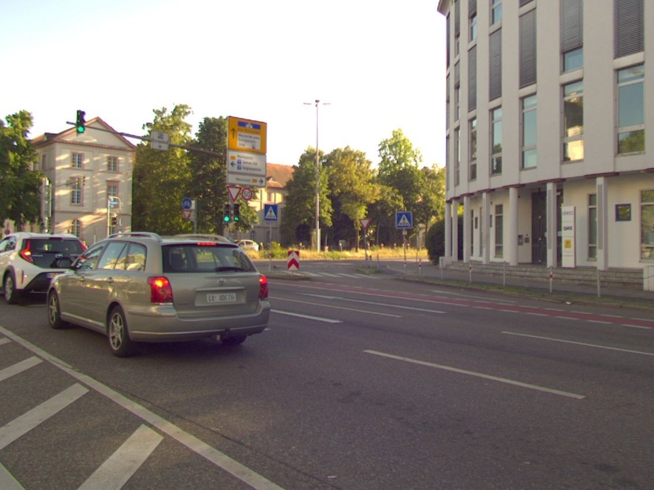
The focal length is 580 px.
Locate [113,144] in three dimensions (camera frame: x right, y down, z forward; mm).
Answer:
(-25515, -11716, 69421)

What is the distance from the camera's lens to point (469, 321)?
11117 millimetres

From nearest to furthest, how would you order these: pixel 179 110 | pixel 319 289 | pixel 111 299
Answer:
pixel 111 299
pixel 319 289
pixel 179 110

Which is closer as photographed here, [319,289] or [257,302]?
[257,302]

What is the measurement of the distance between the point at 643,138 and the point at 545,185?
6.43 meters

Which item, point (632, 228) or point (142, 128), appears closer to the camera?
point (632, 228)

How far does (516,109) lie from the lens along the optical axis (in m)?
25.4

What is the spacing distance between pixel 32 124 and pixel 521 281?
5996cm

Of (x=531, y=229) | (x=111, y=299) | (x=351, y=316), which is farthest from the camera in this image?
(x=531, y=229)

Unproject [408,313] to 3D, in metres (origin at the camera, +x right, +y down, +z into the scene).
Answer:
(1.74, 1.41, 12.37)

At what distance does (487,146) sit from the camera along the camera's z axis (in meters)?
27.6

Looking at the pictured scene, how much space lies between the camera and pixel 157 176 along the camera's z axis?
73.4 metres

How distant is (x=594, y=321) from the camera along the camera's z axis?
1166 cm

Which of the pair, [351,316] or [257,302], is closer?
[257,302]

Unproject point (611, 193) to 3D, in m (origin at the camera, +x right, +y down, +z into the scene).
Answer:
(11.32, -2.01, 22.58)

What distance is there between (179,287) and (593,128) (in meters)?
19.9

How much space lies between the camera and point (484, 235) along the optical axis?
32.4 metres

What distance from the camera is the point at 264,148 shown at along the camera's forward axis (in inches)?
1070

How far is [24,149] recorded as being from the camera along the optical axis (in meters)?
62.7

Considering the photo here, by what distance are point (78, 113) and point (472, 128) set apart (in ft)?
63.4

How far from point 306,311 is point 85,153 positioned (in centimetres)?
6287

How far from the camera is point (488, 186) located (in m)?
27.6

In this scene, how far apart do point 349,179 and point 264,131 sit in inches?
1152
